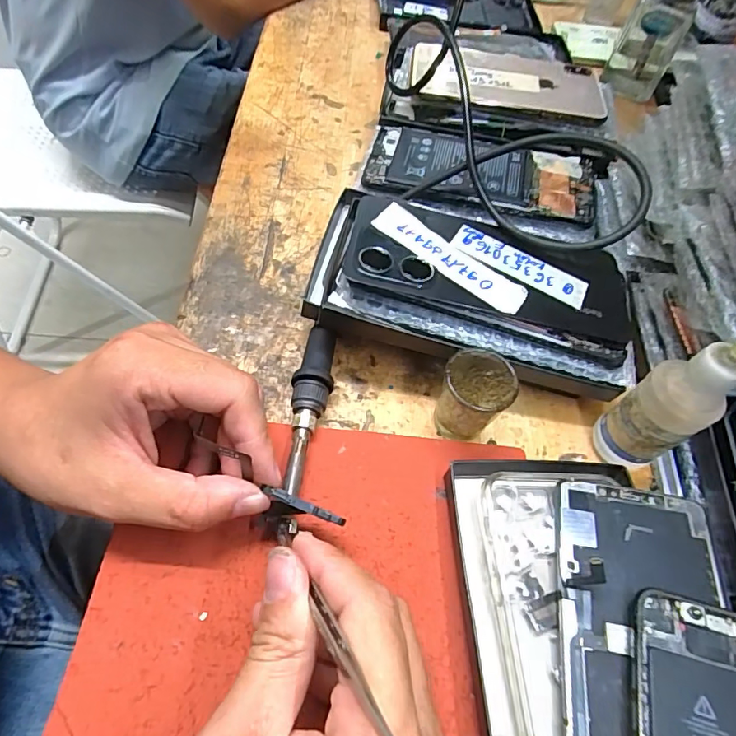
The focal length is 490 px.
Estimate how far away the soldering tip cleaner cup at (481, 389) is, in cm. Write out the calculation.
Opposite edges: (471, 348), (471, 440)
Real size across the line of sight: about 4.9 cm
Size in the image = 440 - 348 = 92 px
Distance from the camera = focal length * real size / size in the image = 490 * 4.9 / 92 = 26.1 cm
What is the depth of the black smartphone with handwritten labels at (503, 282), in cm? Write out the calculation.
Opposite edges: (351, 234), (627, 304)
Real size across the line of sight: about 16.2 cm
Size in the image = sqrt((627 - 351)^2 + (304 - 234)^2) = 285 px
Distance from the camera = focal length * real size / size in the image = 490 * 16.2 / 285 = 27.9 cm
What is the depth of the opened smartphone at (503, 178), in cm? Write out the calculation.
Opposite edges: (369, 153), (593, 191)
Real size across the line of sight: about 16.2 cm
Size in the image = sqrt((593 - 369)^2 + (191 - 153)^2) = 227 px
Distance from the camera = focal length * real size / size in the image = 490 * 16.2 / 227 = 35.0 cm
